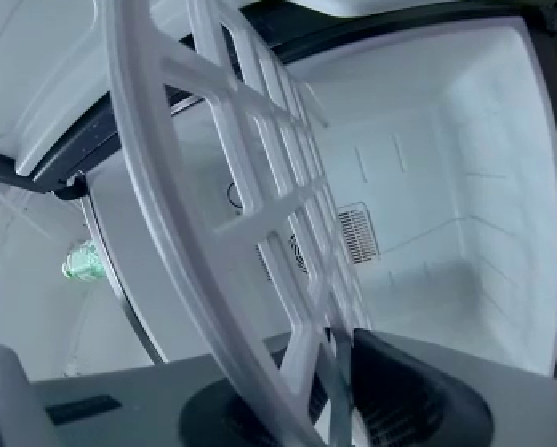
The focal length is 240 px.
Prompt: I'm checking: the surface at (456, 132) further than 400 mm from the camera?
Response: nope

Prompt: Hey, which is nearer the camera, the surface at (135, 289) or the surface at (524, 135)?
Response: the surface at (524, 135)

Prompt: What's the distance to the surface at (512, 255) from the camera position in mm?
Response: That's 177 mm.

Prompt: is the surface at (477, 125) nearer to camera compared to the surface at (482, 202)
Response: yep

